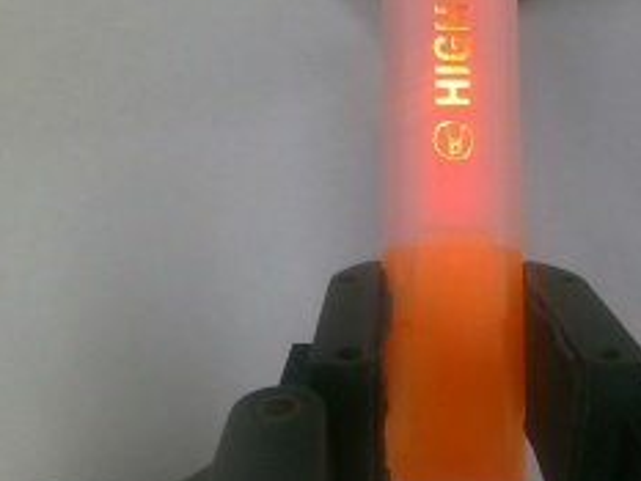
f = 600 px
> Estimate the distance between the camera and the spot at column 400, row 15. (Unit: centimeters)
9.2
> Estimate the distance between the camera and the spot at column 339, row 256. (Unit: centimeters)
16.5
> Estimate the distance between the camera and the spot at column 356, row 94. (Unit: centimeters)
18.2
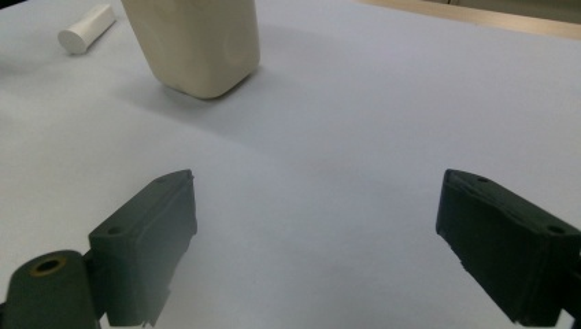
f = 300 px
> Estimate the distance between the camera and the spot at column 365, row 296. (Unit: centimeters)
14.5
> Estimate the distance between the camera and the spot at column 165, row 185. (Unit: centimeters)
8.4
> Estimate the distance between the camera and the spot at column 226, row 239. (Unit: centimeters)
16.9
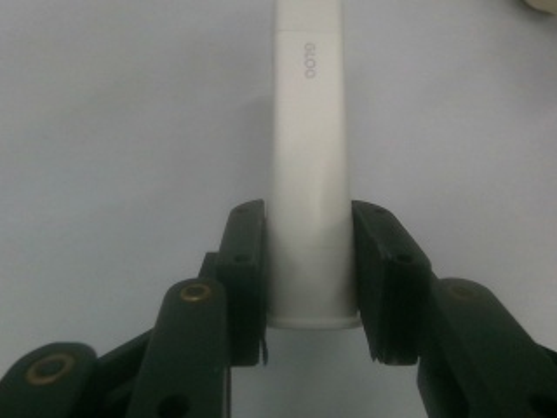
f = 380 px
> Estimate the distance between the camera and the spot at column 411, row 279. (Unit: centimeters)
6.5
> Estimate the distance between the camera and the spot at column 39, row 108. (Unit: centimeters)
12.9
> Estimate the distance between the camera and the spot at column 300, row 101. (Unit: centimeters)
8.3
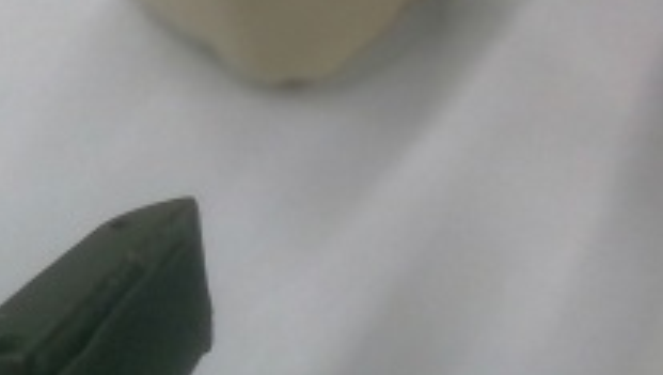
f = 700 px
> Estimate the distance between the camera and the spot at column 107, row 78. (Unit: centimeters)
19.7
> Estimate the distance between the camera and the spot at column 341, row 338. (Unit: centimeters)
16.2
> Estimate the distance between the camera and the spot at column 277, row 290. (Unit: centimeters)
16.8
